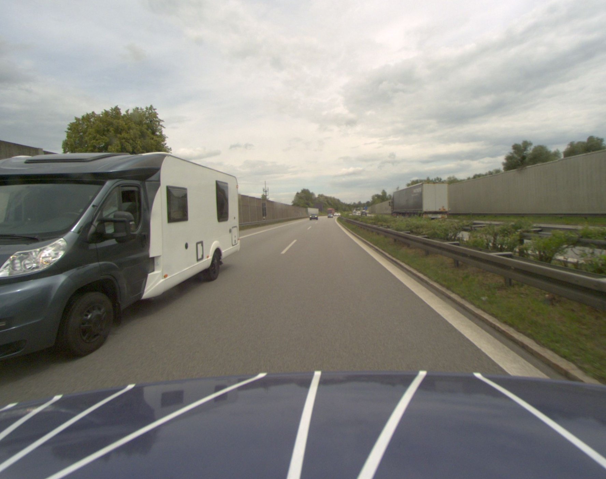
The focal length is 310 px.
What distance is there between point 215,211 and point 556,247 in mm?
6779

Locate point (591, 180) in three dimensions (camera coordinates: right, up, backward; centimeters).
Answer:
(1877, 382, -1898)

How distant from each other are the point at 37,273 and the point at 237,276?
5.31 metres

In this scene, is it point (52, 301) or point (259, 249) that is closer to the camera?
point (52, 301)

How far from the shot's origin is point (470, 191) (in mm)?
35767

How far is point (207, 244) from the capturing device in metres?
7.00

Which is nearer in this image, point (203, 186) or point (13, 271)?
point (13, 271)

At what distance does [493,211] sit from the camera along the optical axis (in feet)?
102

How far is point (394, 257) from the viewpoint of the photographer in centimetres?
1003

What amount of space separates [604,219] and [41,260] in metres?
23.9

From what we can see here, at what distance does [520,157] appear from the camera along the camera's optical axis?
68.5 m

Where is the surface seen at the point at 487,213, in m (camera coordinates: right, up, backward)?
(17.71, 2.50, -28.67)

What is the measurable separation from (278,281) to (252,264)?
115 inches

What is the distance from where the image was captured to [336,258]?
11.1 m

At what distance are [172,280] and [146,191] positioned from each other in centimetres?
152

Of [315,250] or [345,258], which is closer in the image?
[345,258]

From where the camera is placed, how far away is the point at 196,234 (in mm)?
6302

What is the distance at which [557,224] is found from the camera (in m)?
19.3

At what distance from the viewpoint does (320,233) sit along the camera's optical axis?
77.6 ft

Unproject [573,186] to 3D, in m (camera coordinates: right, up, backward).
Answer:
(18.87, 3.70, -20.42)

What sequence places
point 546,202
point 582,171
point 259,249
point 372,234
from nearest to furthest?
1. point 259,249
2. point 372,234
3. point 582,171
4. point 546,202

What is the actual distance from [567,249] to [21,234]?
27.5ft

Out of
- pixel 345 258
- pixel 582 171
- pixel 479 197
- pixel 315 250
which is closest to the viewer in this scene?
pixel 345 258
